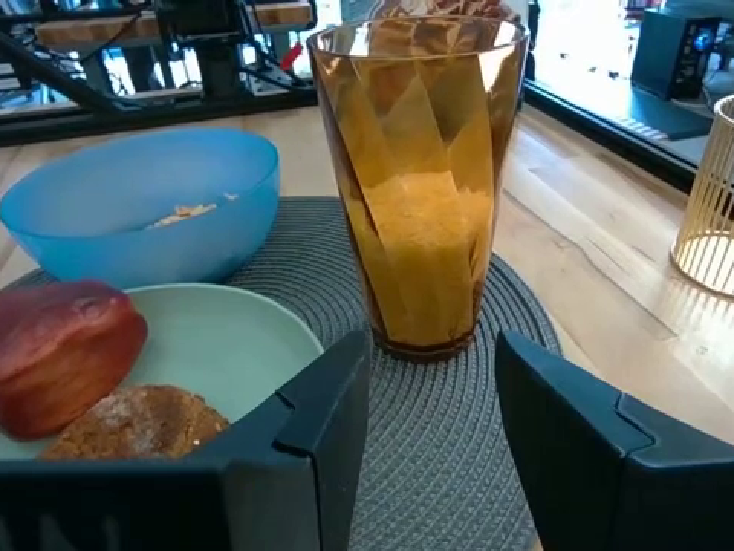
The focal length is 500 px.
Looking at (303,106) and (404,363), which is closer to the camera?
(404,363)

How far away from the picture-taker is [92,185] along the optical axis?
1.240 ft

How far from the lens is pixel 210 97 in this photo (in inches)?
25.28

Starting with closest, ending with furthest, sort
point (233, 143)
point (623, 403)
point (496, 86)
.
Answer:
point (623, 403), point (496, 86), point (233, 143)

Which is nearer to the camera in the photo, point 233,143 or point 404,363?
point 404,363

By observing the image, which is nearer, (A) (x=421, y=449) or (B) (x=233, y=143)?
(A) (x=421, y=449)

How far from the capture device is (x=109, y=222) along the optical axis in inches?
15.14

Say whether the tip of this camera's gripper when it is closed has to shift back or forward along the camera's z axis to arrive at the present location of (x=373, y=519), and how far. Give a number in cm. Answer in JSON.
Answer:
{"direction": "forward", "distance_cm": 9.5}

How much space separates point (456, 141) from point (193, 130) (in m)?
0.279

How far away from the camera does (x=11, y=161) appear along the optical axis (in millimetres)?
559

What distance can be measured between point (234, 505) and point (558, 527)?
2.26 inches

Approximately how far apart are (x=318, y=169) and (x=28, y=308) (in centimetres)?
30.1

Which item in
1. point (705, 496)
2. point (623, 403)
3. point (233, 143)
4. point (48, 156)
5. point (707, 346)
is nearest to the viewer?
point (705, 496)

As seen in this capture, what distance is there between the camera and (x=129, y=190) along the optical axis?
1.294 feet

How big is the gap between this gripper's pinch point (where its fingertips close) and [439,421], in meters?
0.138

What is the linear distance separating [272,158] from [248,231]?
0.057 metres

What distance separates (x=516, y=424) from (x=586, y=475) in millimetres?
25

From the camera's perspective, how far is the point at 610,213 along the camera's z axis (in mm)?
382

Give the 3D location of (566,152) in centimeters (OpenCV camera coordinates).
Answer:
(19.7, -12.1, 48.0)

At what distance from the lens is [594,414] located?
6.7 cm

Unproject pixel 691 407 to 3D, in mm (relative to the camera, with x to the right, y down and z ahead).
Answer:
(157, 64, 230)

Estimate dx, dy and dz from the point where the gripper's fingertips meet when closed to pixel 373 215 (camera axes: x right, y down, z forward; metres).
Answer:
(-0.013, -0.045, 0.104)

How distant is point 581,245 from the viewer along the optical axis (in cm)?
34.8

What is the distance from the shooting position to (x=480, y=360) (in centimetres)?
25.9

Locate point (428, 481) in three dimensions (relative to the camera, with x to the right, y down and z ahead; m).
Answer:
(0.027, 0.089, 0.215)

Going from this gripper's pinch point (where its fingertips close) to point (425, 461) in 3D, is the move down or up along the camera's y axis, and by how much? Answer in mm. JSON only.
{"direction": "down", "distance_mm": 64}

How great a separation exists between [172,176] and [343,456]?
37.7 cm
